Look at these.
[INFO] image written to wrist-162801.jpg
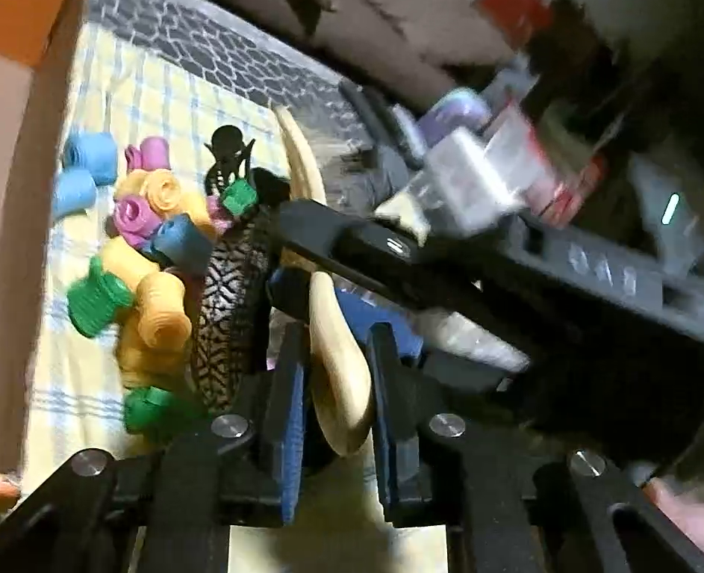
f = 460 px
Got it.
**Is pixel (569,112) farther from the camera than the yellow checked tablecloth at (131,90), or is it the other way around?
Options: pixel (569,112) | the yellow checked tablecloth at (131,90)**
pixel (569,112)

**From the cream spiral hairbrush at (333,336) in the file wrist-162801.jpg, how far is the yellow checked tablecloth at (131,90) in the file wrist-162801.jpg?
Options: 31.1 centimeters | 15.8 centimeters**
31.1 centimeters

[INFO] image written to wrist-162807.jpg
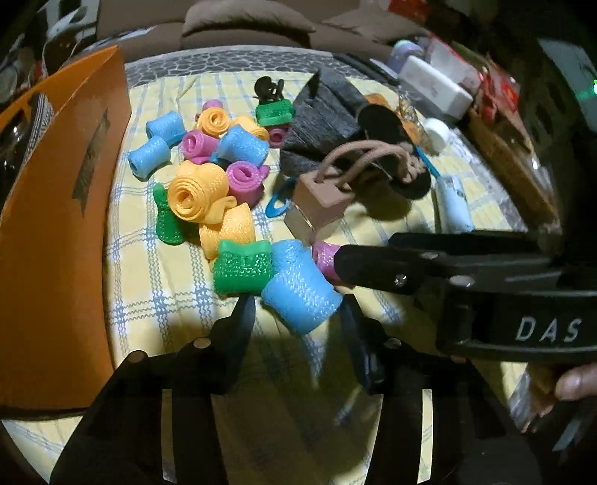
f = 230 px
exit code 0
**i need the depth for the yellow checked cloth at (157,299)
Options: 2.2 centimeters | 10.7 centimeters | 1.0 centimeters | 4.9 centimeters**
10.7 centimeters

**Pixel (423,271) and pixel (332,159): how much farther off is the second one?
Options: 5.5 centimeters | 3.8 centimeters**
3.8 centimeters

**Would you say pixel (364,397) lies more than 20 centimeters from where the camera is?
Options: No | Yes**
No

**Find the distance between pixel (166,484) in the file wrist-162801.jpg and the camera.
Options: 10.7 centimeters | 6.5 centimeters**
6.5 centimeters

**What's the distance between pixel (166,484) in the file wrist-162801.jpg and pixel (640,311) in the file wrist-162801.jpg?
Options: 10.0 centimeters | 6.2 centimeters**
10.0 centimeters

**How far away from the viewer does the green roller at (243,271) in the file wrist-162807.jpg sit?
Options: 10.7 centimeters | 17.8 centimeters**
10.7 centimeters

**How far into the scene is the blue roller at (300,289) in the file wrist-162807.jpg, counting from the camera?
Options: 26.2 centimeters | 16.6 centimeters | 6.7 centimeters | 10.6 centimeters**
10.6 centimeters

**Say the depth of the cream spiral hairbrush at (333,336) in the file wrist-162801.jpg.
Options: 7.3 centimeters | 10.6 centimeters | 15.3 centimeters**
10.6 centimeters

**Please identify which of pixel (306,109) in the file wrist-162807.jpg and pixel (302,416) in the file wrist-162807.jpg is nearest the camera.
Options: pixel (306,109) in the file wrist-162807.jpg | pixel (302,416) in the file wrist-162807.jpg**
pixel (302,416) in the file wrist-162807.jpg

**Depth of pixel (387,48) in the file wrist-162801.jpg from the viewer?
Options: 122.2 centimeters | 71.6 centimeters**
122.2 centimeters

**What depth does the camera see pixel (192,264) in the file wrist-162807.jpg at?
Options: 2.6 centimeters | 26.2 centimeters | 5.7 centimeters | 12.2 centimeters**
12.2 centimeters

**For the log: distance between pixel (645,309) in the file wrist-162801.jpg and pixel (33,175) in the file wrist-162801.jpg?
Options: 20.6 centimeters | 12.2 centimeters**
20.6 centimeters

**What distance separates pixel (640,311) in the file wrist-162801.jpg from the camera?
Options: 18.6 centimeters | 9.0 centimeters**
9.0 centimeters

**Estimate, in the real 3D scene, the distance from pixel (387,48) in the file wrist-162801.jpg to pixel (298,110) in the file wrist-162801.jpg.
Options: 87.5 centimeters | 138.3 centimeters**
87.5 centimeters

